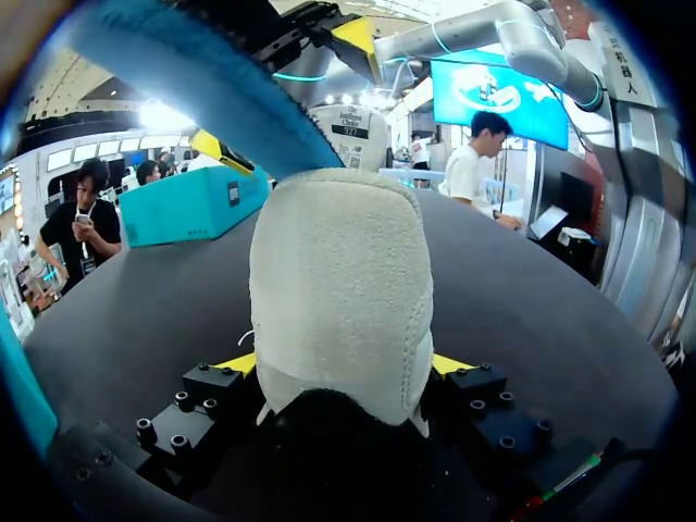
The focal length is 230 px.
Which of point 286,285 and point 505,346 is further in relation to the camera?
point 505,346

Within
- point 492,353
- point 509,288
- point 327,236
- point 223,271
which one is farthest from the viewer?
point 223,271

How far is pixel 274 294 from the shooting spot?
0.223 feet

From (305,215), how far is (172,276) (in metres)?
0.302

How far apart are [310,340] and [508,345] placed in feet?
0.562

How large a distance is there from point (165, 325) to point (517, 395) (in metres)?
0.299

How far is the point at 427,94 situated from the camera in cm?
416.1

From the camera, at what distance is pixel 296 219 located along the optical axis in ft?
0.213

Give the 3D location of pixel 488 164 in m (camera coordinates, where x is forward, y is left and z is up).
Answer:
(2.852, -2.243, 1.596)

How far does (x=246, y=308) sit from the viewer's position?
20.3 centimetres

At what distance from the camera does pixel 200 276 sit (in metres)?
0.257

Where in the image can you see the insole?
[196, 75]

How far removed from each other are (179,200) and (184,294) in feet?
0.794

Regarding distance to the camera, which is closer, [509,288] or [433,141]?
[509,288]

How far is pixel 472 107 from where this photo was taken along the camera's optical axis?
3.514 ft

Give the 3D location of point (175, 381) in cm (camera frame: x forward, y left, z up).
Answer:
(11.6, 12.3, -8.3)

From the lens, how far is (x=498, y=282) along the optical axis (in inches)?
9.28

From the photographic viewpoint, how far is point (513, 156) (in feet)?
7.337
